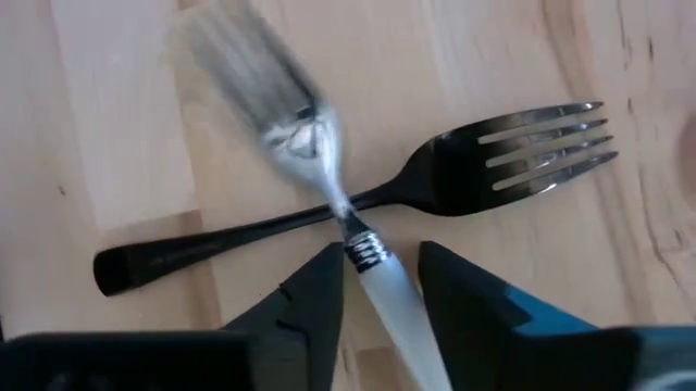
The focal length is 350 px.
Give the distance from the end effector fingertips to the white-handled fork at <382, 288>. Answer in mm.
15 millimeters
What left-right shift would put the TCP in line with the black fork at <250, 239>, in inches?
left by 1.7 inches
